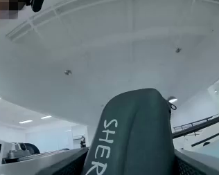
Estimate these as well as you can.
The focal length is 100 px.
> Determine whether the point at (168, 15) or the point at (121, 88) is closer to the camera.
The point at (168, 15).
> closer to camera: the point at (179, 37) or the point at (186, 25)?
The point at (186, 25).
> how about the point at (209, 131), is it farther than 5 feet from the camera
Yes.
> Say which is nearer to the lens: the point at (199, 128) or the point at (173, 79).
The point at (199, 128).
